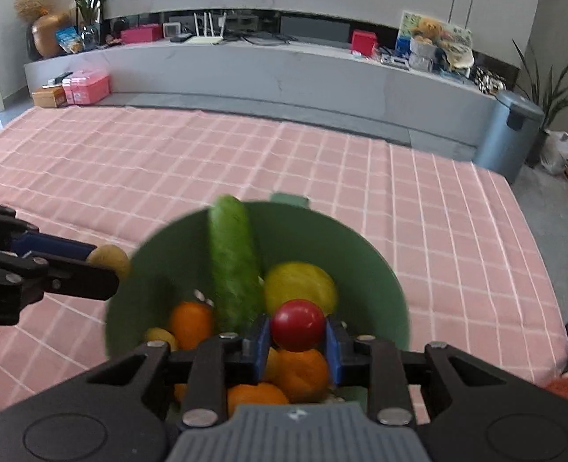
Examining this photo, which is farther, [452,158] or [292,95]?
[292,95]

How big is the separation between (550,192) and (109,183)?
1.85m

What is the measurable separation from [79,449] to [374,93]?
66.11 inches

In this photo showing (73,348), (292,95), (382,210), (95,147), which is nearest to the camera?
(73,348)

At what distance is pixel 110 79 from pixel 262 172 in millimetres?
1900

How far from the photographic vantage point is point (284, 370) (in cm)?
19.8

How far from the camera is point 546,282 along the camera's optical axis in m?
0.32

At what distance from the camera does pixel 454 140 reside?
1.51 meters

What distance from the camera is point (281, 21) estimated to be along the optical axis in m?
1.58

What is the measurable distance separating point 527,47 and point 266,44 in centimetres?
144.4

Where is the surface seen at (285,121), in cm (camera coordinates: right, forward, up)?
(0.4, 151.3, 52.0)

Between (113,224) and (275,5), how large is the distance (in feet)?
5.52

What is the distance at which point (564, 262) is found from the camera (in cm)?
93.6

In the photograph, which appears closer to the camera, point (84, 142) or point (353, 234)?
point (353, 234)

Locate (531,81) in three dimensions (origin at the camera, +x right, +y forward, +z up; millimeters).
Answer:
(1321, 1284, 830)

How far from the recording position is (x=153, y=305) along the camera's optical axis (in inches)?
9.12

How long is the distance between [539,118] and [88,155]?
4.992 feet

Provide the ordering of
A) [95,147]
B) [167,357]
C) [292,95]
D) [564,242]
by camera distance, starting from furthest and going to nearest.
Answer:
[292,95], [564,242], [95,147], [167,357]

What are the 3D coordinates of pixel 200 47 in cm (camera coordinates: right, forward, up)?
(-44.8, 151.0, 96.0)

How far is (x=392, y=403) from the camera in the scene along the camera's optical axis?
63 millimetres

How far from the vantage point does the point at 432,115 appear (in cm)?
146.6

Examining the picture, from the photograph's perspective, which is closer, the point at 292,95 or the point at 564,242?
the point at 564,242

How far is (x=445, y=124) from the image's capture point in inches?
57.88
